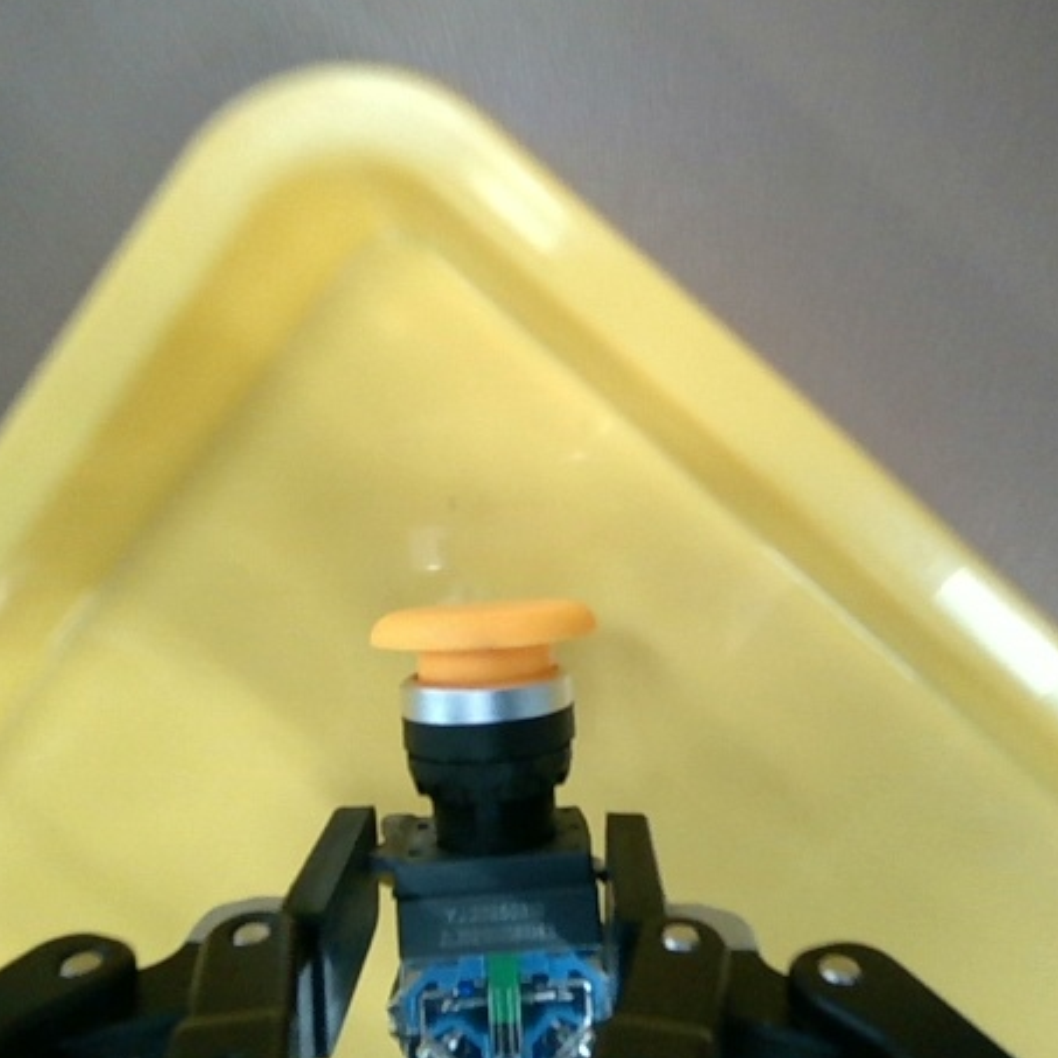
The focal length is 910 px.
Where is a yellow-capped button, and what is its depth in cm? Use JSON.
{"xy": [484, 645], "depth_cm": 15.7}
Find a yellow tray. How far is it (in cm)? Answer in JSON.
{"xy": [370, 377], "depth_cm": 18.5}
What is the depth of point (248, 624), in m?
0.199
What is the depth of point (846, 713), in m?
0.193
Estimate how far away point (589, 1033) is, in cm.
14.5
